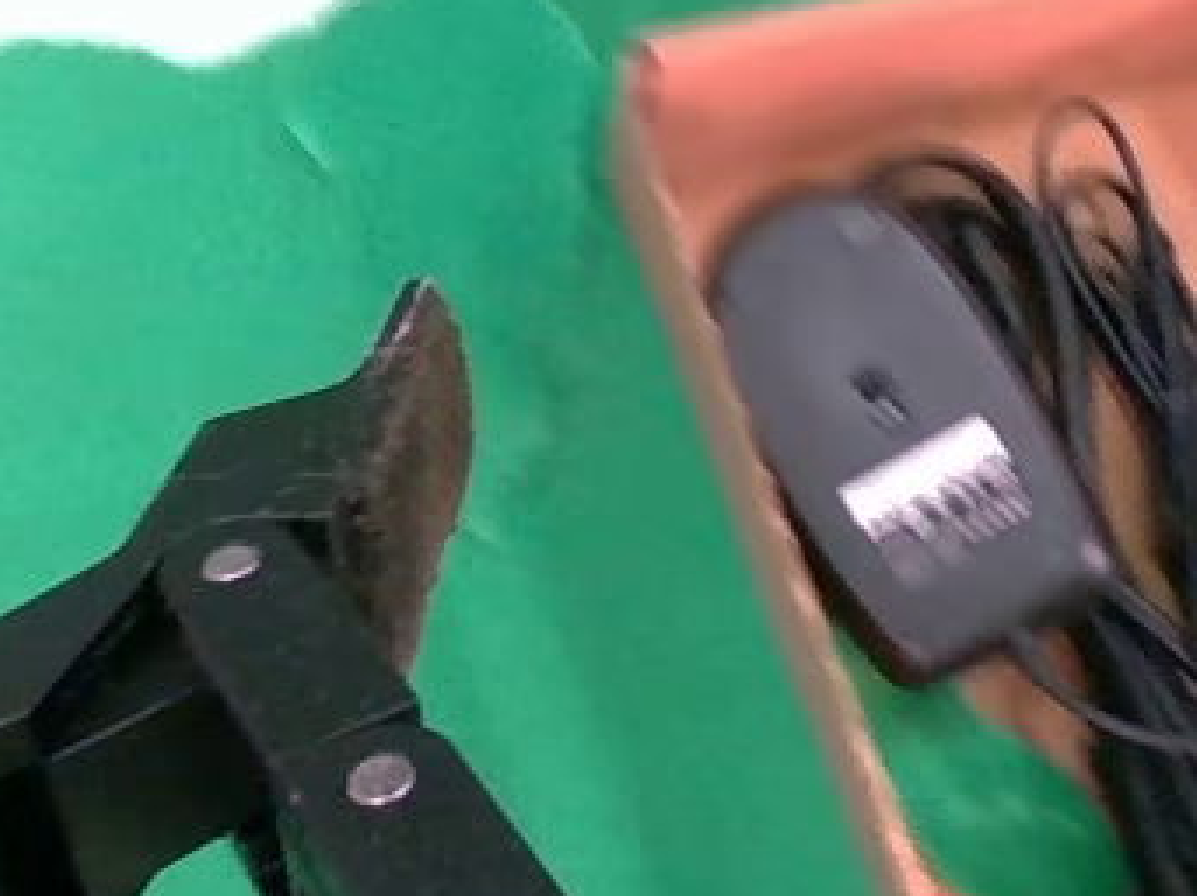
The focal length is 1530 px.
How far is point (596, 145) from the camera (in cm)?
37.3
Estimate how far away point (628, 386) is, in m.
0.345
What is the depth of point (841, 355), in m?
0.329
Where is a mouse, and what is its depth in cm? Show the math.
Position in the image: (908, 435)
Edges: (785, 201), (1005, 643)
Size in pixels = sqrt((1005 - 785)**2 + (643 - 201)**2) = 494 px
True size ~ 10.6 cm
Depth = focal length * true size / size in pixels = 1530 * 10.6 / 494 = 32.8 cm
